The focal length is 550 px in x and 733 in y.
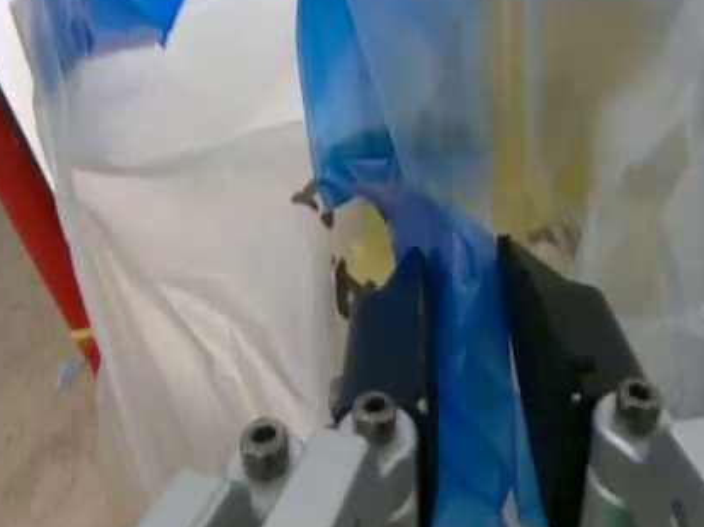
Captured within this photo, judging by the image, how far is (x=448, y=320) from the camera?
12.0 cm

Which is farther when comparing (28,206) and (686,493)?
(28,206)

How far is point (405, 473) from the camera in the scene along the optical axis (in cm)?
8.1

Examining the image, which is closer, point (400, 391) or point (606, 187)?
point (400, 391)

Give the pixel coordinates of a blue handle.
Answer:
[454, 378]

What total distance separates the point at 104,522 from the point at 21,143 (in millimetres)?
412

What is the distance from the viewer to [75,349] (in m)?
1.118

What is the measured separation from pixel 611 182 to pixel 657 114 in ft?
0.079

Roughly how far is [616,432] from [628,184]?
0.477ft

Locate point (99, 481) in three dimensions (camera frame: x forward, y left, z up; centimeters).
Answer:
(82.3, 36.0, -23.6)

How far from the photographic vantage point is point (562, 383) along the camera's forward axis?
3.56 inches

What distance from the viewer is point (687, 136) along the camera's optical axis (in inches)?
7.45

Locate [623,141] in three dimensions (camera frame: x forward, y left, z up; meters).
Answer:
(0.198, -0.102, 0.034)

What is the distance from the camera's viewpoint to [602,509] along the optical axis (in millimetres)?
81

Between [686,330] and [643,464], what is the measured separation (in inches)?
6.29

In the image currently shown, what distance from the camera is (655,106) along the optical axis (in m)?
0.191

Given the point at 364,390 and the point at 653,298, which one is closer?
the point at 364,390

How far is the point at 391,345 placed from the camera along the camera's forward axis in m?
0.100
